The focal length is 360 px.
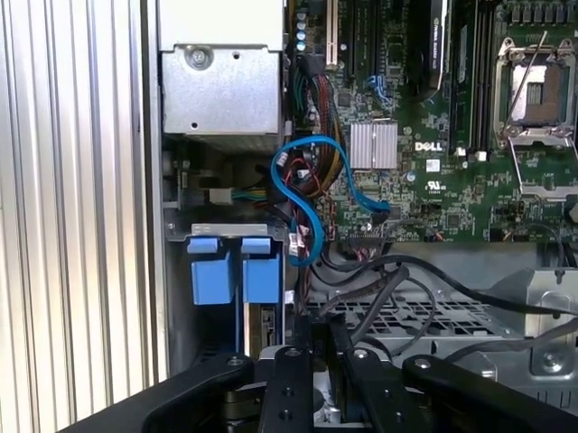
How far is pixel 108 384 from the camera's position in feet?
1.20

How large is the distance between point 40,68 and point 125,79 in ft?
0.27

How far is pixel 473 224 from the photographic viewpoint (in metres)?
0.35

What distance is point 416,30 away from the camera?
0.30m

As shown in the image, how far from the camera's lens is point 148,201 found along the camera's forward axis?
0.19m

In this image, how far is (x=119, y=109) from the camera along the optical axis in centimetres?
34.5

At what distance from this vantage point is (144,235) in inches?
14.07

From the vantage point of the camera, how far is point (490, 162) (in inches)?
13.52

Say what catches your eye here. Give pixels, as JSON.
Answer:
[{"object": "blue data cable", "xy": [292, 195]}]

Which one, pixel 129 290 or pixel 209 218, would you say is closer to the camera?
pixel 209 218

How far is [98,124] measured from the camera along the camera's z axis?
0.34 m

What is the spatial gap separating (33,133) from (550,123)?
0.50m

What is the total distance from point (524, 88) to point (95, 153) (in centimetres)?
41.7

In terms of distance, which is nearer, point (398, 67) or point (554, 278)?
point (554, 278)

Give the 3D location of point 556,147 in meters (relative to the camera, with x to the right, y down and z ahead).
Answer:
(0.260, -0.071, 0.342)

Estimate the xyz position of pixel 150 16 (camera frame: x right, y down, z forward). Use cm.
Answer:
(-7.0, -10.5, 18.1)

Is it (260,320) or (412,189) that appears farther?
(412,189)

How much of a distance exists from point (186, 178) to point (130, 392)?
272mm
